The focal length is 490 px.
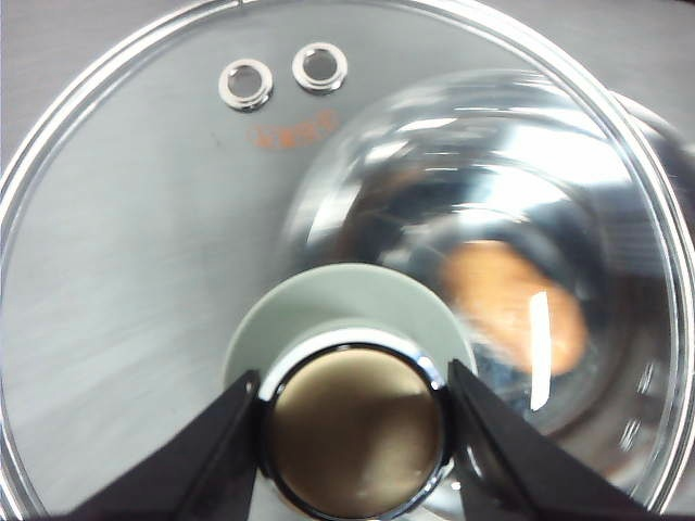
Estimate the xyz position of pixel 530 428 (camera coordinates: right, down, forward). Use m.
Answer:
(0.032, 0.032, 0.093)

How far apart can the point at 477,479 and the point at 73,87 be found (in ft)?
0.48

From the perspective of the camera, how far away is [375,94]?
1.352 feet

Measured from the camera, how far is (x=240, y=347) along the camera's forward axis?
0.420 feet

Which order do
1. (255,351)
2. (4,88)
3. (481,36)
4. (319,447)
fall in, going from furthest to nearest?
(4,88) > (481,36) > (255,351) > (319,447)

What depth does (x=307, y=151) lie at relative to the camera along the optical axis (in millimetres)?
404

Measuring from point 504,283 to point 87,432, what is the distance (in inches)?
13.16

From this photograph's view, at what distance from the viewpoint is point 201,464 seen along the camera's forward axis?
86mm

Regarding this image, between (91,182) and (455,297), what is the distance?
30.5cm

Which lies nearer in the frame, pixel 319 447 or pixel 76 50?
pixel 319 447

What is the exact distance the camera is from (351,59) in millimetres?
417

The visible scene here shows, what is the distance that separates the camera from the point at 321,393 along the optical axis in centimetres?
10.3

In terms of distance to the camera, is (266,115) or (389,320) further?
(266,115)

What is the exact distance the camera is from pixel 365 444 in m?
0.10

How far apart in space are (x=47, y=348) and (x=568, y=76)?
41.1 centimetres

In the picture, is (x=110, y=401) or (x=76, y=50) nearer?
(x=110, y=401)

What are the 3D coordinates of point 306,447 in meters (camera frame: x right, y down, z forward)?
(-0.011, 0.039, 0.104)

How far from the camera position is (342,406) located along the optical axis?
10.4 centimetres

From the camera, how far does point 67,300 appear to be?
394 mm

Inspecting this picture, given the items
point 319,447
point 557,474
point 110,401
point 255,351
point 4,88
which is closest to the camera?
point 557,474

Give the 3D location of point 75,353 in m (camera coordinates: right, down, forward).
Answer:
(-0.225, 0.074, 0.390)

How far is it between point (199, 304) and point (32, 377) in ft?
0.47

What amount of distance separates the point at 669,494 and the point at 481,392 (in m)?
0.12
